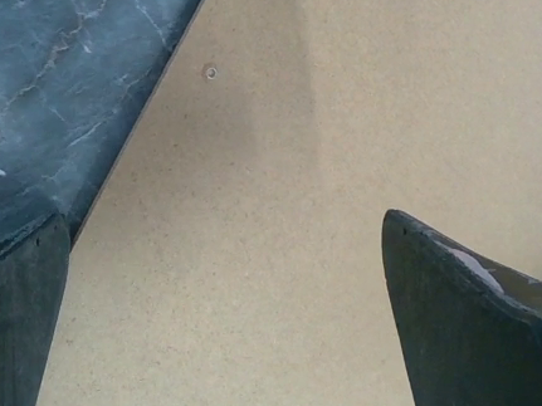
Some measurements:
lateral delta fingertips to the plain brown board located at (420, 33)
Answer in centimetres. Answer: Right: 7.8 cm
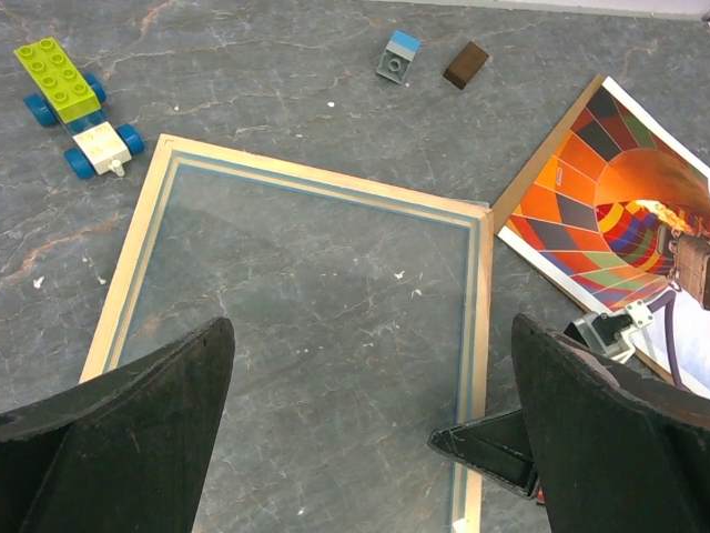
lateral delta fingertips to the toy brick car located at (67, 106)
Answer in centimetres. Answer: Left: 24.5 cm
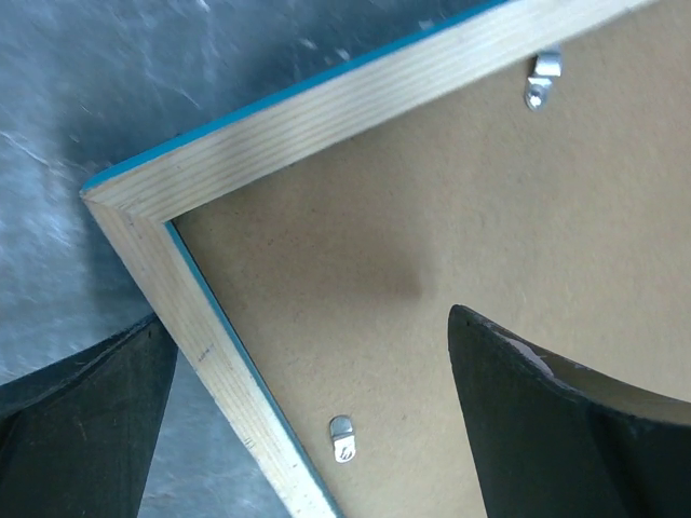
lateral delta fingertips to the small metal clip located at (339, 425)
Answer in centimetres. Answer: Right: 1.0 cm
